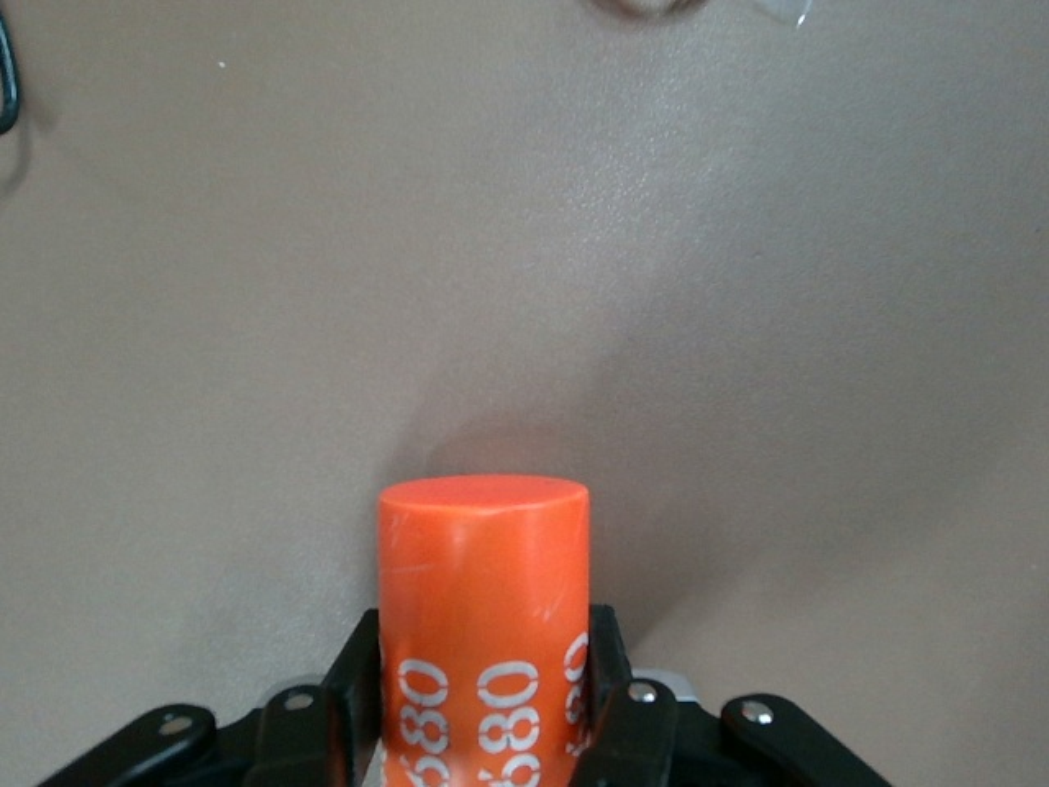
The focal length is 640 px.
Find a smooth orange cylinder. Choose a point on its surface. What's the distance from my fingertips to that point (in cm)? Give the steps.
Where the fingertips would meet: pixel (489, 640), depth ~ 16.4 cm
Smooth orange cylinder: pixel (482, 553), depth ~ 11.5 cm
Ahead = object depth - fingertip depth = 11.5 - 16.4 = -4.9 cm
Right of the fingertips ~ 0.2 cm
Down from the fingertips ~ -3.5 cm
Straight-line distance = sqrt(ahead**2 + right**2 + down**2) = sqrt((-4.9)**2 + 0.2**2 + (-3.5)**2) = 6.0 cm
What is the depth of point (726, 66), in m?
0.158
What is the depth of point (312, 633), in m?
0.163
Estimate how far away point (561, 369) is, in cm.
16.0
